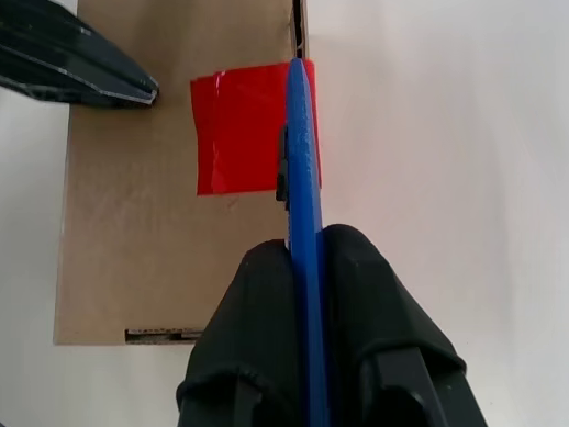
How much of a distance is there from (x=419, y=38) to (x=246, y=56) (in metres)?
0.103

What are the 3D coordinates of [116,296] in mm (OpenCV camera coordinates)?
(-54, 27, 139)

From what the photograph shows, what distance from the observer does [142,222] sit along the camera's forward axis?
0.142 m

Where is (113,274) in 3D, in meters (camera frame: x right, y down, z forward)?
(-0.056, 0.020, 0.140)

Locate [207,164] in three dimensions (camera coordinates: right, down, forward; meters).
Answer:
(-0.025, -0.016, 0.140)

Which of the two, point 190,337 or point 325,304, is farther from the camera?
point 190,337

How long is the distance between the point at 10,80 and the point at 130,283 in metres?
0.072

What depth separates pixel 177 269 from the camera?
0.453 ft

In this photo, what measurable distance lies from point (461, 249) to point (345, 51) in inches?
4.26

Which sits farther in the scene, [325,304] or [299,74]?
[299,74]

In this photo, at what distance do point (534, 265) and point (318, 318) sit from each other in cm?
14.9

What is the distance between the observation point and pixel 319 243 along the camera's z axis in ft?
0.263

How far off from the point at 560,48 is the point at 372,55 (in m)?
0.084

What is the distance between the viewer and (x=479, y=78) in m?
0.197

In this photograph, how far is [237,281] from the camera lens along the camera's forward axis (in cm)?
7.3

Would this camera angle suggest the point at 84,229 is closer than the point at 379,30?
Yes

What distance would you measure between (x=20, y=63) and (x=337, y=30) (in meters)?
0.142

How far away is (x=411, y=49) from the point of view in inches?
8.05

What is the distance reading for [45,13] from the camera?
131 mm

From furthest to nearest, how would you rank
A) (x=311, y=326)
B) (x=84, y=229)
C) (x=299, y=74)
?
1. (x=84, y=229)
2. (x=299, y=74)
3. (x=311, y=326)

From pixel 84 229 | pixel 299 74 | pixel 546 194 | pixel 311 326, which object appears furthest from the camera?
pixel 546 194

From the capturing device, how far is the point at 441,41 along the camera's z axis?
20.3 centimetres

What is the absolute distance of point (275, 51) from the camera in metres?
0.142
